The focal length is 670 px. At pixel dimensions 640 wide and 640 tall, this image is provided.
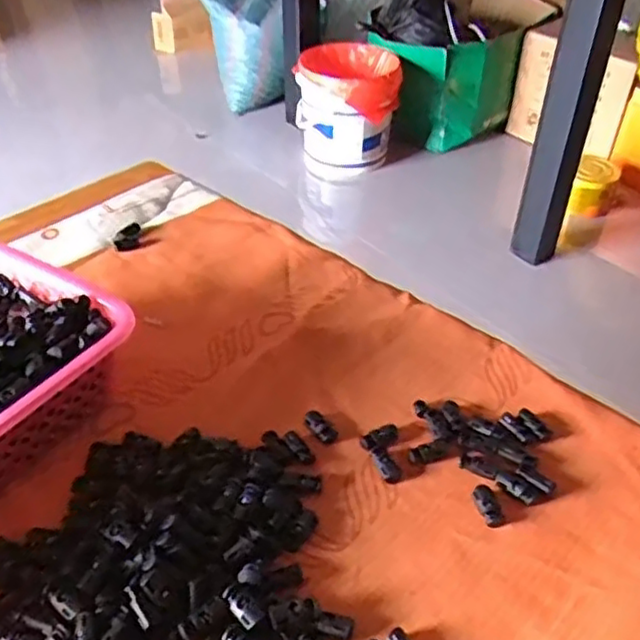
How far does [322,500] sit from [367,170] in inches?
53.63

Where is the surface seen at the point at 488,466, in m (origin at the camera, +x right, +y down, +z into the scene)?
(0.116, 0.101, 0.463)

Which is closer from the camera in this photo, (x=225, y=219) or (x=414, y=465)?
(x=414, y=465)

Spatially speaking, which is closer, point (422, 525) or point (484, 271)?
point (422, 525)

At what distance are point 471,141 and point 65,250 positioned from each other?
4.898 ft

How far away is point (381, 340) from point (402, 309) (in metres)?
0.041

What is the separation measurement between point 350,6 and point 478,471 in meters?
1.836

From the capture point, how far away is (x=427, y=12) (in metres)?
1.642

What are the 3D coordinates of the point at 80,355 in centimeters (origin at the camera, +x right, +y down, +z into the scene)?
(-15.8, 2.3, 44.6)

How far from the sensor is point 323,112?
167.3 cm

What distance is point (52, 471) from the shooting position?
0.466 meters

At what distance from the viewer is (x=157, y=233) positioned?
2.253 ft

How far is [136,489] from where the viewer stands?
1.437 feet

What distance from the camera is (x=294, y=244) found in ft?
2.176

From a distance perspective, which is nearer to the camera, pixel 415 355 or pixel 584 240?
pixel 415 355

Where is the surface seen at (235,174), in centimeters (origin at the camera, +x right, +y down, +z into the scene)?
(-27.0, -46.5, 215.4)

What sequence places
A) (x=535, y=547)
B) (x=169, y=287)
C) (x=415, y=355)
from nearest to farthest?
(x=535, y=547)
(x=415, y=355)
(x=169, y=287)

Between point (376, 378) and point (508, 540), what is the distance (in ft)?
0.529

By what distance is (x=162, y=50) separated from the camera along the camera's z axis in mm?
2342

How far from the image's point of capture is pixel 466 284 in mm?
1624

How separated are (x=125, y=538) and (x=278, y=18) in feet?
5.936

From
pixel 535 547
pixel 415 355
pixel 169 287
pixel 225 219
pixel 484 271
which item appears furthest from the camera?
pixel 484 271

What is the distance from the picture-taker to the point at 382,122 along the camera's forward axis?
1.718m
